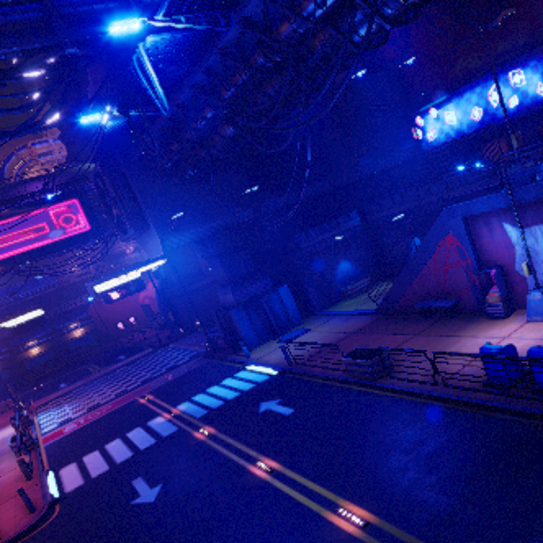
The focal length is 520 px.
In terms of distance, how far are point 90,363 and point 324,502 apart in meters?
51.0

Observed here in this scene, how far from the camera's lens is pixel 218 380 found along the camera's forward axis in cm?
2942

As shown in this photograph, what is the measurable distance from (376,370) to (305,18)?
1127 centimetres

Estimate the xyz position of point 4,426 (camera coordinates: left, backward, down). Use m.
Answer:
(19.36, -42.22, 11.85)

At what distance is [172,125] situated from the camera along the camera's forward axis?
25.8m

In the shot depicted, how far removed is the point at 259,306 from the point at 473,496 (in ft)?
76.5

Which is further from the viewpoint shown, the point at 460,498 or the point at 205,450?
the point at 205,450

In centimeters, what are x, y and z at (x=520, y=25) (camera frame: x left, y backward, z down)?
(-1420, -2914, -1379)

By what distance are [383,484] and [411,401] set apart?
438cm

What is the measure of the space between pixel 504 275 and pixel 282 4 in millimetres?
12008

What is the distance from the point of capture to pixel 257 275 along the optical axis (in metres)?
33.8

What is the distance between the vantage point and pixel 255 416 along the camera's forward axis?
69.2 ft

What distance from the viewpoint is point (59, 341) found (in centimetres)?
6874

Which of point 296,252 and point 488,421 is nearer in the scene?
point 488,421

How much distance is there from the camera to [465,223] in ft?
66.0

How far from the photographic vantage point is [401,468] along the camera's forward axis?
1250 centimetres

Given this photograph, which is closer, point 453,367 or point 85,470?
point 453,367

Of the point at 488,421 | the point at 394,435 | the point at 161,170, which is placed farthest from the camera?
the point at 161,170

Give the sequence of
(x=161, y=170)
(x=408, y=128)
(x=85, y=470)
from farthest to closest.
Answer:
(x=408, y=128) > (x=161, y=170) > (x=85, y=470)

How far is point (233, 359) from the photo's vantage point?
3218 centimetres

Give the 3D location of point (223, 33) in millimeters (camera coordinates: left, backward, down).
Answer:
(1219, -17014, -6939)

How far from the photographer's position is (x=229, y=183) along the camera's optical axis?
107 feet

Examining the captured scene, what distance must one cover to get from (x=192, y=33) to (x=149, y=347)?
40.4m
